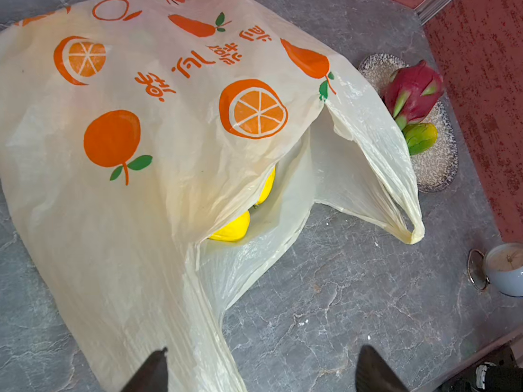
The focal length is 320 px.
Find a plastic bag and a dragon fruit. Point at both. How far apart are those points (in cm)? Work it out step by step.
Plastic bag: at (135, 105), depth ≈ 23.3 cm
Dragon fruit: at (413, 93), depth ≈ 53.3 cm
Offset across the image ≈ 35.6 cm
Depth offset = 53.3 − 23.3 = 30.0 cm
Total distance = √(offset across the image² + depth offset²) = √(35.6² + 30.0²) = 46.6 cm
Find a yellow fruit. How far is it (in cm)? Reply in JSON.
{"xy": [236, 235], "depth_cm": 32.8}
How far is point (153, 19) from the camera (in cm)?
28.9
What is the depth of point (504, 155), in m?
0.730
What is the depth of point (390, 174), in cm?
36.0
